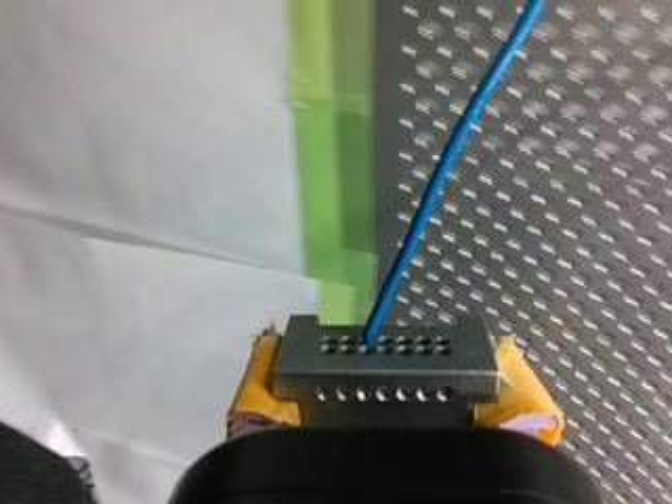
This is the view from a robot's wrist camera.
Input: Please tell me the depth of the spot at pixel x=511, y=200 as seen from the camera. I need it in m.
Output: The camera is 0.366 meters from the spot at pixel x=511, y=200.
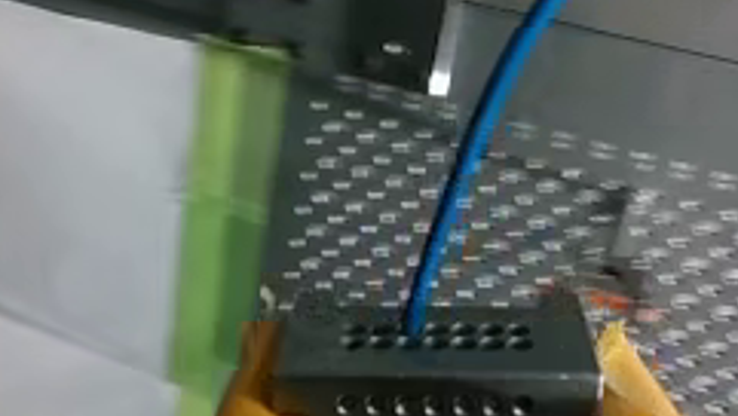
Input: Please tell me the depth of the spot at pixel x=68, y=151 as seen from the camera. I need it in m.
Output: The camera is 0.563 meters from the spot at pixel x=68, y=151.
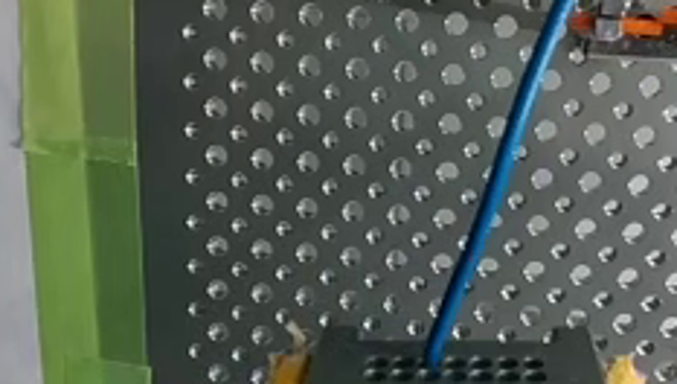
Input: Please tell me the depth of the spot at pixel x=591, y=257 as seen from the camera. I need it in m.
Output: The camera is 0.360 meters from the spot at pixel x=591, y=257.
